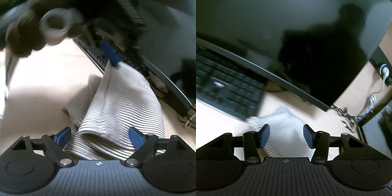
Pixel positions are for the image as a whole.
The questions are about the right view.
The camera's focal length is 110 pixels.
The camera is separated from the dark monitor near 300,45 by 0.201 metres.
The actual distance between the dark monitor near 300,45 and the black keyboard near 218,84 is close to 0.189 metres.
By my estimate, pixel 356,15 is 0.159 metres from the camera.
The distance from the camera to the black keyboard near 218,84 is 0.198 metres.
Between pixel 246,64 and pixel 211,70, the distance is 0.087 metres.
Pixel 356,15 and pixel 251,111 sit about 0.307 metres from each other.
